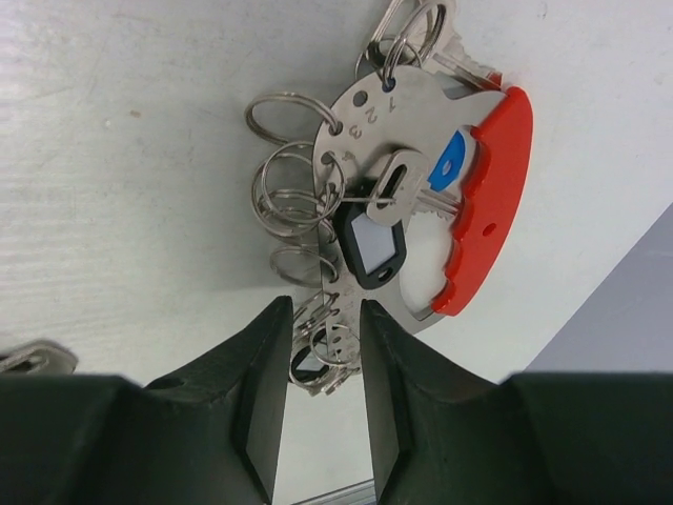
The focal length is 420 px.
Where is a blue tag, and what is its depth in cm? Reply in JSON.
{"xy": [447, 170], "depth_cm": 14.6}
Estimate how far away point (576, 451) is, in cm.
3.0
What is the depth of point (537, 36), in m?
0.127
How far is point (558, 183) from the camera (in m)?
0.181
